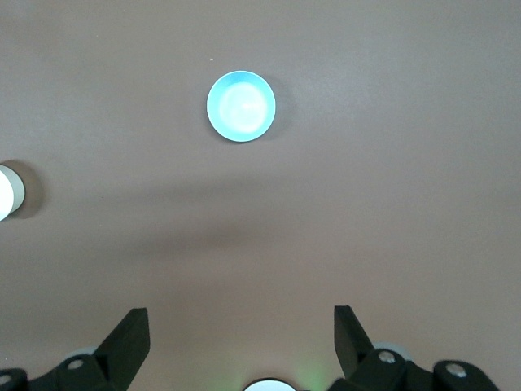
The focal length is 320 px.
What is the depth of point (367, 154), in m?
0.604
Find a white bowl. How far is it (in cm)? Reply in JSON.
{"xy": [8, 192], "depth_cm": 57.2}
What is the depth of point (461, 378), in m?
0.091
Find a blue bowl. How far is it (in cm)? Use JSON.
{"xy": [241, 107], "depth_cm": 58.7}
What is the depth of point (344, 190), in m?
0.618
